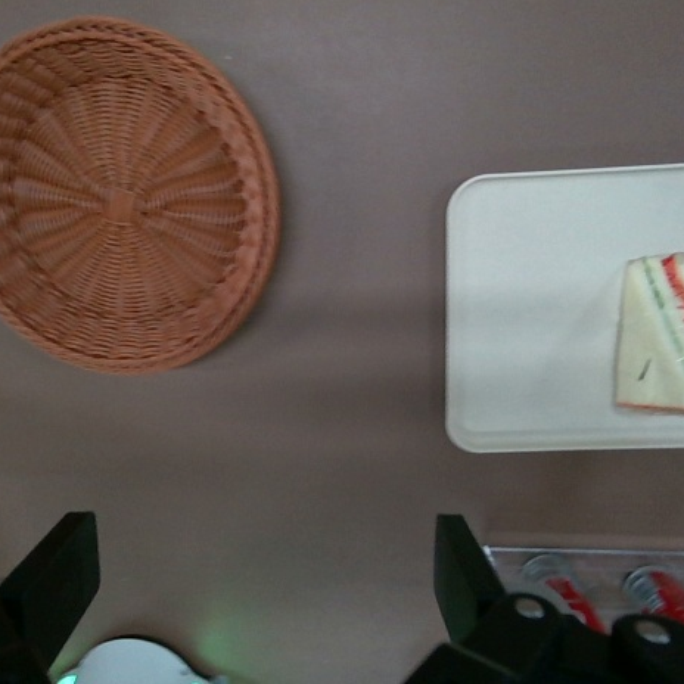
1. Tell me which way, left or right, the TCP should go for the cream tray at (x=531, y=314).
Right.
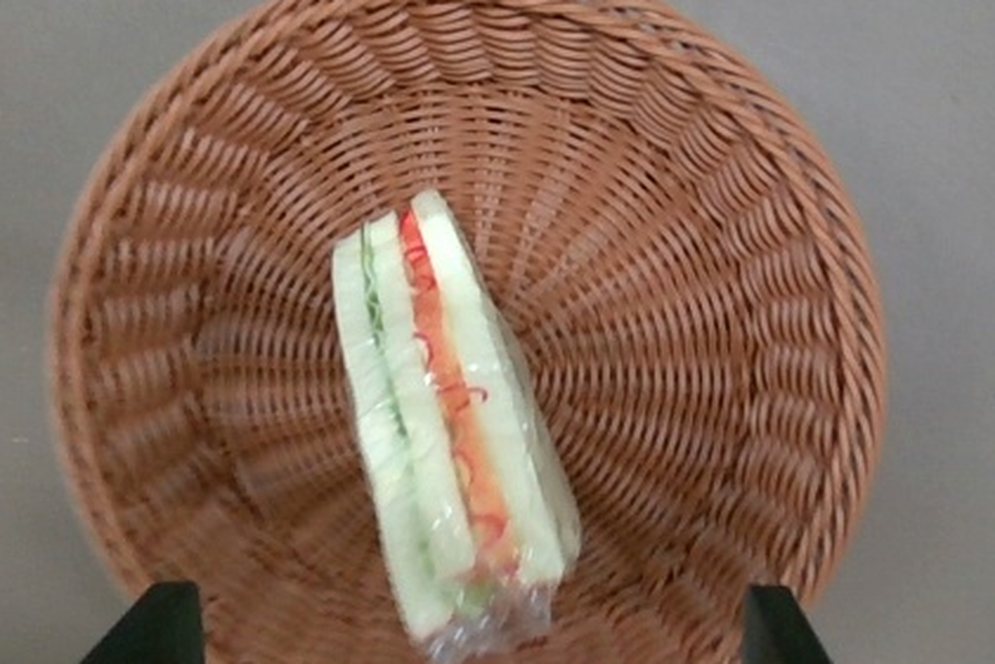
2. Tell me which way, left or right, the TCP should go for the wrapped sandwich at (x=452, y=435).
Left.
